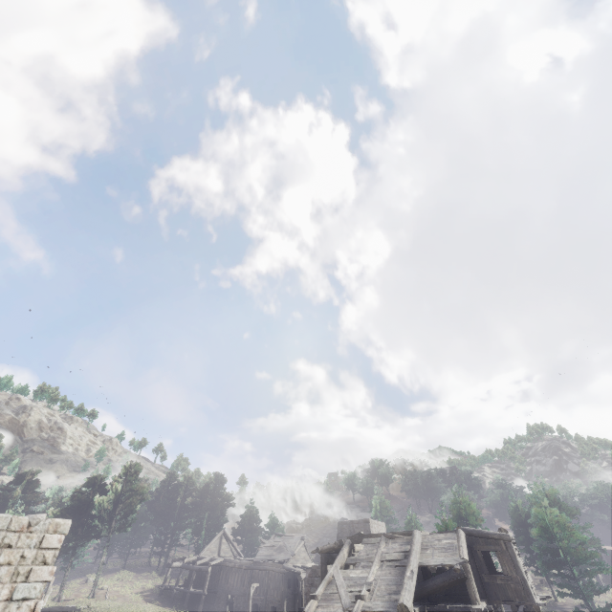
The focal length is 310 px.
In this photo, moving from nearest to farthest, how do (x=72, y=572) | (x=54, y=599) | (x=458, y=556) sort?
(x=458, y=556)
(x=54, y=599)
(x=72, y=572)

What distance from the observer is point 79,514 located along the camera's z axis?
1501 inches

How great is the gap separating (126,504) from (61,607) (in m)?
13.9

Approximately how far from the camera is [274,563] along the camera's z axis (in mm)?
37469

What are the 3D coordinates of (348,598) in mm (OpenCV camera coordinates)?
(2052, 14089, 14758)

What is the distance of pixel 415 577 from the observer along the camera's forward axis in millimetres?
14797

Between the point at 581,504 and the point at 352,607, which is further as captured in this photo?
the point at 581,504

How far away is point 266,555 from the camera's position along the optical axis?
39469 millimetres

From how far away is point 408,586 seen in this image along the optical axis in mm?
14016

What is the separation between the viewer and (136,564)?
59281 millimetres

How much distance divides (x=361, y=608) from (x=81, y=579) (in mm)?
57620

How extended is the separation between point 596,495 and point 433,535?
83.0 m

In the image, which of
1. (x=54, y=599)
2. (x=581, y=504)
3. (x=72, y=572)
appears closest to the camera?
(x=54, y=599)

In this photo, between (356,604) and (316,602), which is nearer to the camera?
(356,604)

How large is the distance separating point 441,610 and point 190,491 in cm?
5771

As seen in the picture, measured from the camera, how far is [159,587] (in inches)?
1547

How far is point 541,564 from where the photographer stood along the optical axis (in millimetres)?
27328

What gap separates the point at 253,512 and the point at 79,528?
40.7 meters

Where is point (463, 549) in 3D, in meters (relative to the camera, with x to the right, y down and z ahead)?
(8.14, 12.60, 15.84)

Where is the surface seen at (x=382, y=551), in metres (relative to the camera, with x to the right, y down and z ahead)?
(4.41, 14.22, 17.73)

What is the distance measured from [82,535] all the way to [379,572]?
40213 mm

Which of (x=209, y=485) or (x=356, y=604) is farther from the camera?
(x=209, y=485)

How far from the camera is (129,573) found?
47.7 metres
